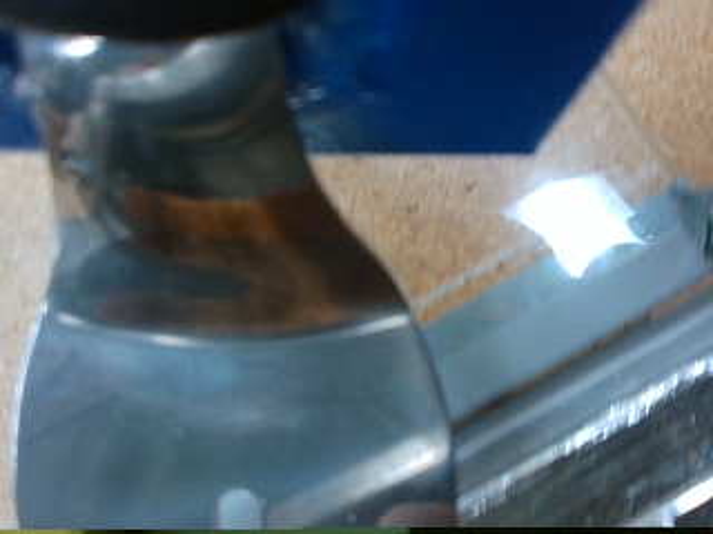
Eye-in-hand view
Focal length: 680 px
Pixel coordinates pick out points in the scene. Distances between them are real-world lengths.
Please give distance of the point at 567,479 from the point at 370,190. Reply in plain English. Straight-line distance, the point at 567,479 to the point at 370,190: 11.8 cm.
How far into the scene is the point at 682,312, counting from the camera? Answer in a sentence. The range from the camera to the point at 682,312 is 15.2 cm.
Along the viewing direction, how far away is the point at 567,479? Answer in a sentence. The depth of the point at 567,479 is 14.0 cm.
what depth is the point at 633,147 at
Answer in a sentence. Relative to the camera, the point at 633,147 sits at a depth of 23.2 cm.
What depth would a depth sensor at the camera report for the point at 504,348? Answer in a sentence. The distance from the camera to the point at 504,348 comes out to 15.7 cm.
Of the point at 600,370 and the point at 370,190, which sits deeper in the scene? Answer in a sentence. Of the point at 600,370 and the point at 370,190, the one with the larger depth is the point at 370,190.
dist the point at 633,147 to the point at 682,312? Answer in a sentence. The distance separating the point at 633,147 and the point at 682,312 is roughly 9.7 cm.
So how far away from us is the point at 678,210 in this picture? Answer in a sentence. The depth of the point at 678,210 is 16.2 cm.
